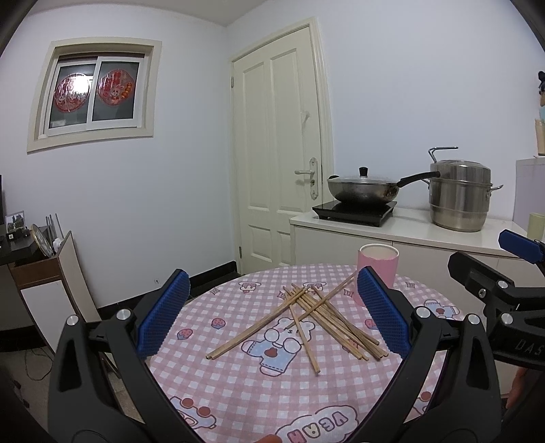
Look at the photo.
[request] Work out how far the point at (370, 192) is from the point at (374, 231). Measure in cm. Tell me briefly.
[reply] Best guess: 17.4 centimetres.
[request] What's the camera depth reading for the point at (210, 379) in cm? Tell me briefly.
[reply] 20.7 centimetres, roughly.
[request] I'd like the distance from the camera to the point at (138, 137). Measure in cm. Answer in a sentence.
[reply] Its depth is about 122.7 centimetres.
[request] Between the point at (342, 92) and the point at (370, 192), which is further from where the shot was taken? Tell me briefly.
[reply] Looks like the point at (342, 92).
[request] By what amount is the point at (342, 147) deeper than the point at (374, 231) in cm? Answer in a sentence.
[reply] The point at (342, 147) sits 51.6 centimetres further back.
